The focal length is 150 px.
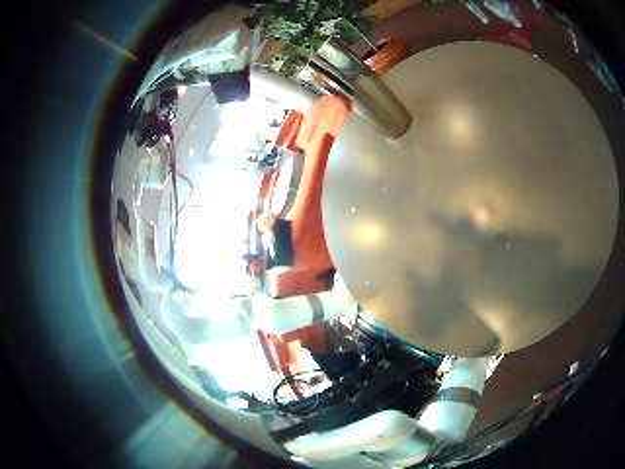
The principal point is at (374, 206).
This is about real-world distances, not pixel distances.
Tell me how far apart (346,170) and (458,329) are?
520 mm

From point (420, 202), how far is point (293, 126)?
3.236 m

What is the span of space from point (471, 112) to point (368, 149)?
30.3 cm

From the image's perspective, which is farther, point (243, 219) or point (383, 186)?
point (243, 219)

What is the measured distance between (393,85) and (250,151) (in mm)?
5551

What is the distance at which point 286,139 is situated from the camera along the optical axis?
257.1 centimetres

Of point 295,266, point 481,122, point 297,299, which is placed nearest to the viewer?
point 481,122

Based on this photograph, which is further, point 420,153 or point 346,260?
point 346,260

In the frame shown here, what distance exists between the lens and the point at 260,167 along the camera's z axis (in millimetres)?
4096

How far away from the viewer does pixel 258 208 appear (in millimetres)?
3384

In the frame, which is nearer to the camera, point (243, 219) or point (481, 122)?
point (481, 122)

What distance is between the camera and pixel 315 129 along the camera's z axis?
66.18 inches

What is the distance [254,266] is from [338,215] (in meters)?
4.455

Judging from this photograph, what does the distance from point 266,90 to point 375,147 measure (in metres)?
2.810

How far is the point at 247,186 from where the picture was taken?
380.5cm

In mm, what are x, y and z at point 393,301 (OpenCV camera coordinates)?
(41, 214, 292)

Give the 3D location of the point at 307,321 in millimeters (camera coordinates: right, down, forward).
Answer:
(-193, 327, 325)

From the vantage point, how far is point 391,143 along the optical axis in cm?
38.0

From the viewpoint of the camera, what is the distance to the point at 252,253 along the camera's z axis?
10.395 feet

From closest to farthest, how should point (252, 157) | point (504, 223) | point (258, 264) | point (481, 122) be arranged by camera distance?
point (504, 223) < point (481, 122) < point (258, 264) < point (252, 157)

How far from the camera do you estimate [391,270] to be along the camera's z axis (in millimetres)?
311

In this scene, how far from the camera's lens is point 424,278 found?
0.857 feet

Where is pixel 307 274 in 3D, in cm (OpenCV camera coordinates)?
(-70.4, 70.5, 135.3)
